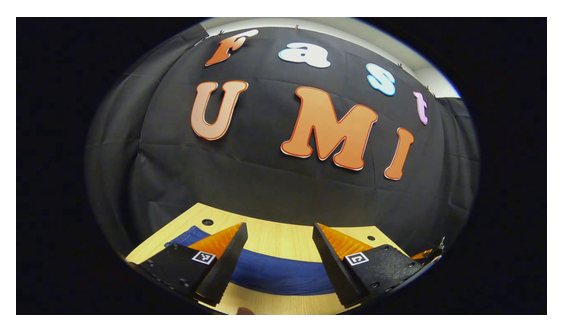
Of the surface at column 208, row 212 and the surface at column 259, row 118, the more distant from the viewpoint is the surface at column 208, row 212.
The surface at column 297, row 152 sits 509 millimeters from the camera.
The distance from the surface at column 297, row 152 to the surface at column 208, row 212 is 542 millimeters.
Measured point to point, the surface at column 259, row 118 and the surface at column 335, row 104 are 306 millimeters apart.
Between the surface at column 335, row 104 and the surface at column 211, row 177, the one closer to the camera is the surface at column 335, row 104.
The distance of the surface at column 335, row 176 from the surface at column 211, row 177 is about 569 millimeters.
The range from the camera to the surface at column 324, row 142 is 489 millimeters.
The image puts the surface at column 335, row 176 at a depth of 548 millimeters.
